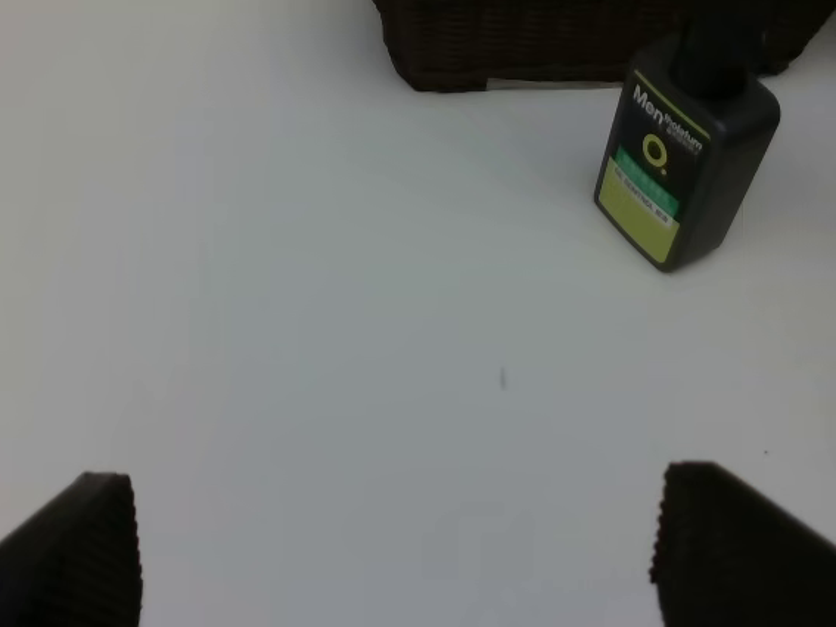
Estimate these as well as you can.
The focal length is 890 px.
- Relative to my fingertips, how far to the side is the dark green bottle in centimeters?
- I'd say 12.9 centimetres right.
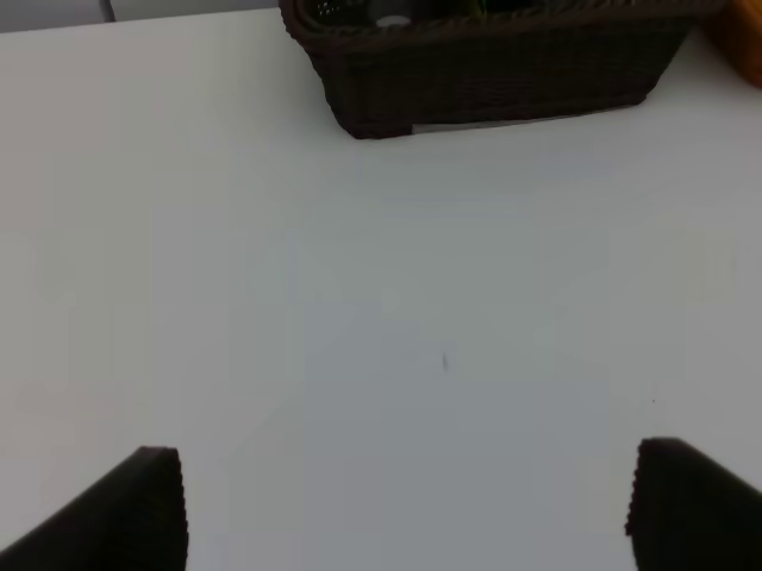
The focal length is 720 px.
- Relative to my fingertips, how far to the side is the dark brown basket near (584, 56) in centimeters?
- I'd say 12.8 centimetres right.
